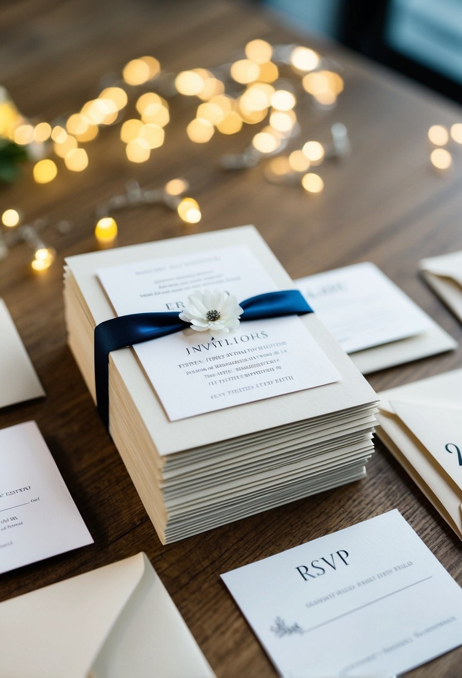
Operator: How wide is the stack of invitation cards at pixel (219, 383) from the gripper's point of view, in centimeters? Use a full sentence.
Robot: The estimated width of the stack of invitation cards at pixel (219, 383) is 14.1 centimeters.
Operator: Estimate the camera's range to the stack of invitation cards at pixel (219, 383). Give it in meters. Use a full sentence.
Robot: The depth of the stack of invitation cards at pixel (219, 383) is 0.593 meters.
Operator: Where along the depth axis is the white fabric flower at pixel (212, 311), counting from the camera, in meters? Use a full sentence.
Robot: From the lens, the white fabric flower at pixel (212, 311) is about 0.621 meters away.
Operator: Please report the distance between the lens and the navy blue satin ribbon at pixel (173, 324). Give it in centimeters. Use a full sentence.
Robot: The navy blue satin ribbon at pixel (173, 324) has a depth from the camera of 62.5 centimeters.
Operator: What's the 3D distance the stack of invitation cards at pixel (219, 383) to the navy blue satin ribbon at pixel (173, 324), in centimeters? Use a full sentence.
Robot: A straight line from the stack of invitation cards at pixel (219, 383) to the navy blue satin ribbon at pixel (173, 324) would be 5.5 centimeters long.
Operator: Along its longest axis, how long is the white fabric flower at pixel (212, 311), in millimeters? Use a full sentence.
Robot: At full length, the white fabric flower at pixel (212, 311) measures close to 37 millimeters.
